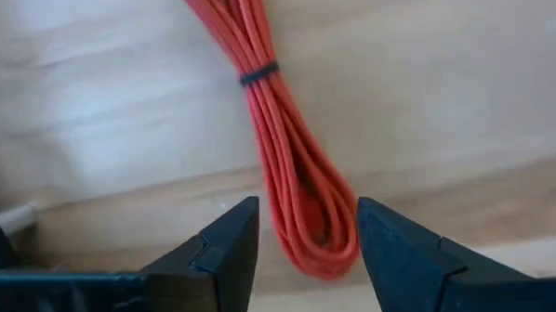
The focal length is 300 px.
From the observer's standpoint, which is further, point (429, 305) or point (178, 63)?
point (178, 63)

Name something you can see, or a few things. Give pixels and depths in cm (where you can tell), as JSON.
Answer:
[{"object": "red cable", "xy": [286, 167]}, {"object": "desk", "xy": [463, 93], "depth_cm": 12.7}]

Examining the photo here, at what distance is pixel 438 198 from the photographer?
0.138 metres

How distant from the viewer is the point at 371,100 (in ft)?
0.429

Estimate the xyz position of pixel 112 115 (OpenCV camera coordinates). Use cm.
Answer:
(-7.7, -1.9, 14.1)

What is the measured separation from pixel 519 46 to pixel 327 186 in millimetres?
96

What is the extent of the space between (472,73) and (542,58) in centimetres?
2.7

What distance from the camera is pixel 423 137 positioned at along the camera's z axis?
0.133m

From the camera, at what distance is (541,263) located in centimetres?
14.2

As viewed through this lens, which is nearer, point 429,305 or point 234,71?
point 429,305

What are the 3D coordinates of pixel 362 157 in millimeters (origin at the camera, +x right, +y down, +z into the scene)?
(38, 1, 137)

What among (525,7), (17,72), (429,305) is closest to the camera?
(429,305)

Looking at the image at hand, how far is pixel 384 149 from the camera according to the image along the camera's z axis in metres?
0.135

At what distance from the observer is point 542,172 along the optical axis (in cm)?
13.2

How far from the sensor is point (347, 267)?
5.23 inches

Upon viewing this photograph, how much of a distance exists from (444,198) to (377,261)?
0.250 ft

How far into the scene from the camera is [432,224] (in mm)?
141

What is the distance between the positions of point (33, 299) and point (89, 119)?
0.420 feet
